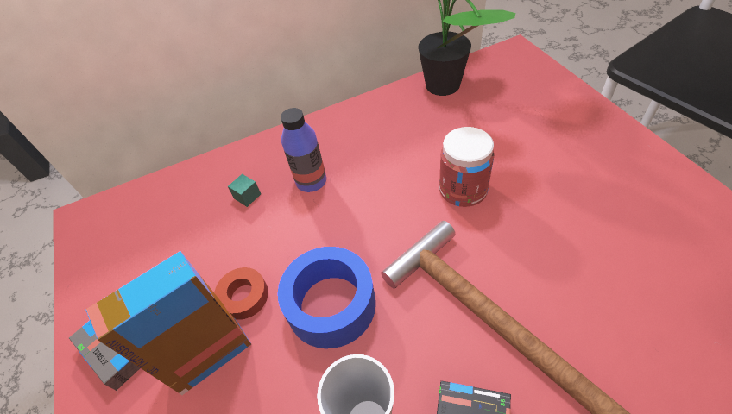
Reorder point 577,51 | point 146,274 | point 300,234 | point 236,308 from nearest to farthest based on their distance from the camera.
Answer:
1. point 146,274
2. point 236,308
3. point 300,234
4. point 577,51

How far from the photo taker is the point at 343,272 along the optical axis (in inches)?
22.09

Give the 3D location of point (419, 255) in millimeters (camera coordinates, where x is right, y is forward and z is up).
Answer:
(68, 560, -61)

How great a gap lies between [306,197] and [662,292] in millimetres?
476

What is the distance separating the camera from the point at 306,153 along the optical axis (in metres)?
0.613

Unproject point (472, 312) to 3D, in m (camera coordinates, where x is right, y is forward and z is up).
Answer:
(0.128, 0.532, -0.127)

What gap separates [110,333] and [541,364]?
0.418m

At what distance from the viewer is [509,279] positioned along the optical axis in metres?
0.554

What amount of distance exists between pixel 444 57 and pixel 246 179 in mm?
371

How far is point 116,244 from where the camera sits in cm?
65.1

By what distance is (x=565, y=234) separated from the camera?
1.922 feet

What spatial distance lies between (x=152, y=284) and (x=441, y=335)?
12.41 inches

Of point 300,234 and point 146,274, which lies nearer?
point 146,274

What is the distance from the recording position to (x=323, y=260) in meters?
0.544

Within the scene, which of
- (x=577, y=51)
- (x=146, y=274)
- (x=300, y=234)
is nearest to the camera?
(x=146, y=274)

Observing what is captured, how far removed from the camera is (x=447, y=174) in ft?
1.934

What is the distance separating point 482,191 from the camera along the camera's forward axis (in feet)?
1.994

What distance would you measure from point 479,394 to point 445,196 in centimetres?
27.1

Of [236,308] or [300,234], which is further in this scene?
[300,234]

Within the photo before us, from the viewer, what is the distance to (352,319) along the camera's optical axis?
1.611ft

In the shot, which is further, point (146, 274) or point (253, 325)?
point (253, 325)

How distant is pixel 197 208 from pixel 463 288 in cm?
41.5

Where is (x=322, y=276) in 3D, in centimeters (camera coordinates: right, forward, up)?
(-5.6, 57.3, -9.0)
